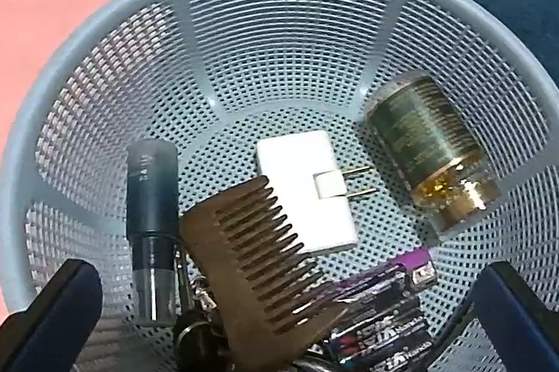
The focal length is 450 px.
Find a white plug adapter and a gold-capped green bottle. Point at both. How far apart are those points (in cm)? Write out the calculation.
White plug adapter: at (306, 191), depth ≈ 22.1 cm
Gold-capped green bottle: at (431, 155), depth ≈ 20.9 cm
Offset in the image plane ≈ 6.2 cm
Depth offset = 22.1 - 20.9 = 1.2 cm
Total distance = √(offset in the image plane² + depth offset²) = √(6.2² + 1.2²) = 6.3 cm
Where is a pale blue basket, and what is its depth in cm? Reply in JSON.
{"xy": [91, 60], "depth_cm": 19.3}
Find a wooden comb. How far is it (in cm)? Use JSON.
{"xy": [266, 272], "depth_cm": 19.1}
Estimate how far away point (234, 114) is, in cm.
25.8
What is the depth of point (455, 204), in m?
0.20
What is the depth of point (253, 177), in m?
0.22
